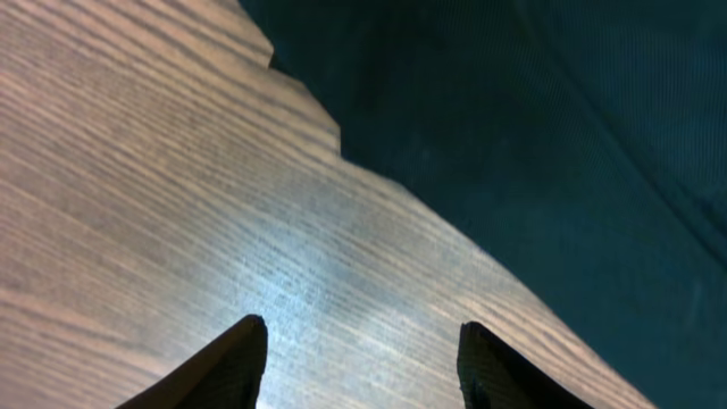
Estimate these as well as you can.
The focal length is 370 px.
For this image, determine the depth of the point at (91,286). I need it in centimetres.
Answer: Around 17.6 cm.
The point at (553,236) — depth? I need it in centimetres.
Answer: Around 15.4 cm.
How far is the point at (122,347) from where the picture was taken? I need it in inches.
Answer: Around 7.3 in.
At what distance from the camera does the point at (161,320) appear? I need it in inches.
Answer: Around 7.1 in.
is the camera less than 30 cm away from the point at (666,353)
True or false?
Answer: True.
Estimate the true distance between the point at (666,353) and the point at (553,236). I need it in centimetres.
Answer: Around 8.1 cm.
